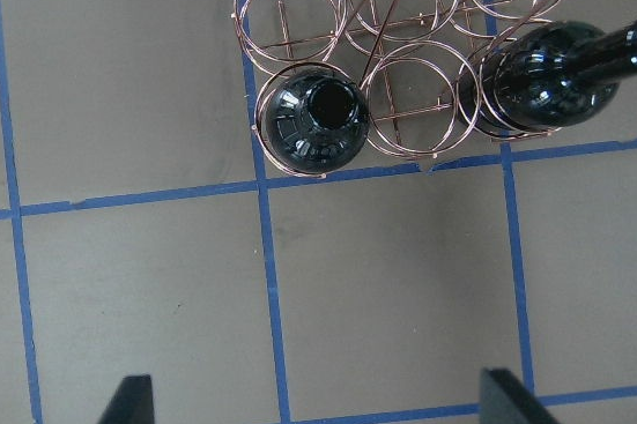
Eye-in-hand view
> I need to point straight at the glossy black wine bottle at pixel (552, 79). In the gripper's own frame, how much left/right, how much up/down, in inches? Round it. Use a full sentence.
The in-plane displacement from the gripper axis to the glossy black wine bottle at pixel (552, 79) amounts to 7 inches right and 4 inches up.
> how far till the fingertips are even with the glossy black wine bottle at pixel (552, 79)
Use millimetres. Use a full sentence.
In the pointing direction, the distance still to close between the jaws and the glossy black wine bottle at pixel (552, 79) is 196 millimetres.
